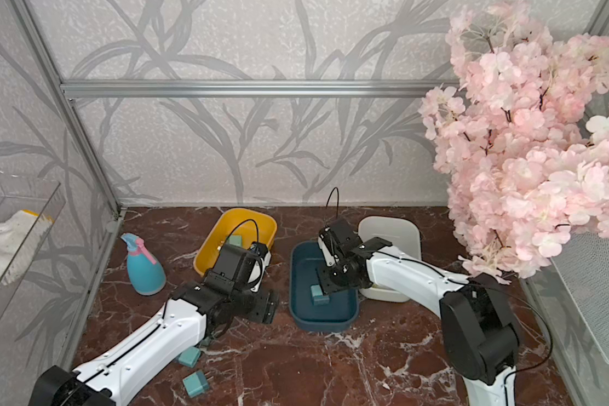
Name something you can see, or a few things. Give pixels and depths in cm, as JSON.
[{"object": "teal spray bottle pink trigger", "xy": [148, 278], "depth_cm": 100.6}, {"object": "teal plug", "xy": [190, 356], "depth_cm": 90.4}, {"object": "white work glove", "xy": [1, 253], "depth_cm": 70.1}, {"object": "pink cherry blossom tree", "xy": [526, 157], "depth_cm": 54.1}]
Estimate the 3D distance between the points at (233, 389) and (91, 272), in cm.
56.0
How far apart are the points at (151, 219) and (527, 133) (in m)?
0.978
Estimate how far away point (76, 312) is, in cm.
105.8
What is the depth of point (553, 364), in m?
0.918
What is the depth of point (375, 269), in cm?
70.2
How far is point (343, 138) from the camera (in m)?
1.102
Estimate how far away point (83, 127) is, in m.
1.040
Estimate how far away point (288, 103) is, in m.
1.018
